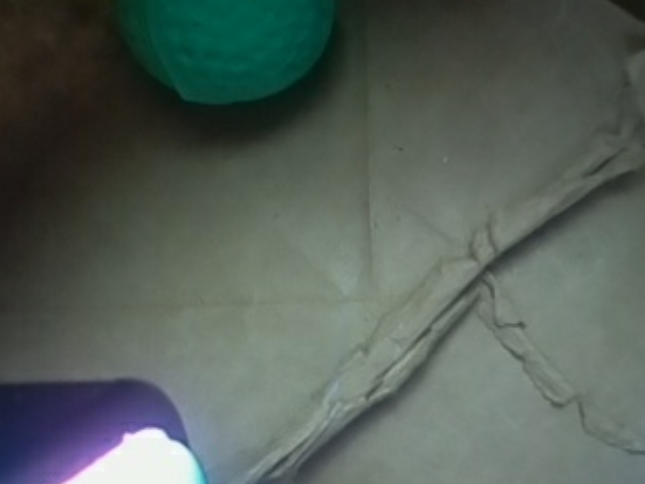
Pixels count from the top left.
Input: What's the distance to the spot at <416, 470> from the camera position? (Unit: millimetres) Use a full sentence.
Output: In this image, the depth of the spot at <416, 470> is roughly 132 millimetres.
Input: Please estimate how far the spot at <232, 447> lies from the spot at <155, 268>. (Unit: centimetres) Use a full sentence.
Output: The vector from the spot at <232, 447> to the spot at <155, 268> has a length of 4.0 centimetres.
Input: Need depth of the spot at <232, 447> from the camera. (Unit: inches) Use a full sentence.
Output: From the viewpoint of this photo, the spot at <232, 447> is 5.4 inches away.
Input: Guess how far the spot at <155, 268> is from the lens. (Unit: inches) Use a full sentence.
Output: In camera coordinates, the spot at <155, 268> has a depth of 5.9 inches.
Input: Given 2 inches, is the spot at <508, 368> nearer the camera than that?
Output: no
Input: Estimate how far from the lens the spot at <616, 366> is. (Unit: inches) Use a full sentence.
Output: In this image, the depth of the spot at <616, 366> is roughly 5.1 inches.
